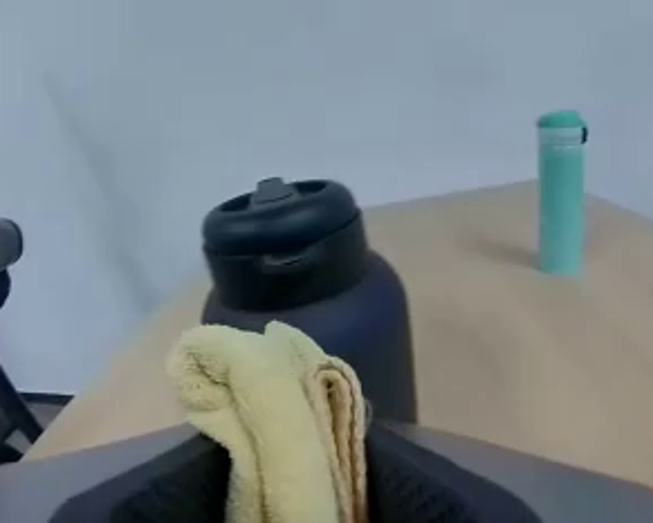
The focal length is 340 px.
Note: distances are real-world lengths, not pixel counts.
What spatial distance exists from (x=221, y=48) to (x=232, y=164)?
357 millimetres

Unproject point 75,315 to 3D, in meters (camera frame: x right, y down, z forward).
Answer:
(-1.114, 0.249, 1.294)

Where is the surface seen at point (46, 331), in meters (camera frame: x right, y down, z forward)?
(-1.356, 0.351, 1.348)

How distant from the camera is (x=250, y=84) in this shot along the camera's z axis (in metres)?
0.921

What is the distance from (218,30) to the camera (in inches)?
33.79

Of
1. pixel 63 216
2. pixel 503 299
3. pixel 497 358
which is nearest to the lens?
pixel 497 358

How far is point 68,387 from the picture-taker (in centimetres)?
149.5

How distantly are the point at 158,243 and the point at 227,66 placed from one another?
2.127ft

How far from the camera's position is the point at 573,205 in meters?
0.422

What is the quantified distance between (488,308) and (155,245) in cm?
108.9

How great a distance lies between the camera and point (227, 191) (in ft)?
3.456

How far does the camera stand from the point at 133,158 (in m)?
1.016

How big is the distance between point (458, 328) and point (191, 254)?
97.8cm

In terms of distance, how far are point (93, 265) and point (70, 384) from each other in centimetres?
82.4

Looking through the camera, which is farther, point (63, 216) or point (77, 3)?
point (63, 216)

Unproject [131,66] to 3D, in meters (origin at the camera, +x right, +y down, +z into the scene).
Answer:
(-0.614, -0.624, 0.897)

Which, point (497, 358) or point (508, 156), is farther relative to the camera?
point (508, 156)

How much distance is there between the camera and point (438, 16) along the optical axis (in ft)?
2.712

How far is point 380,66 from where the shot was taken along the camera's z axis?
88.9 cm

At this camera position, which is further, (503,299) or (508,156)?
(508,156)

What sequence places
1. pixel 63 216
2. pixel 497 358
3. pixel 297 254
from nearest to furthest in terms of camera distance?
1. pixel 297 254
2. pixel 497 358
3. pixel 63 216

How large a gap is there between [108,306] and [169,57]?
0.997 metres

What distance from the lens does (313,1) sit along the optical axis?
82.3 centimetres
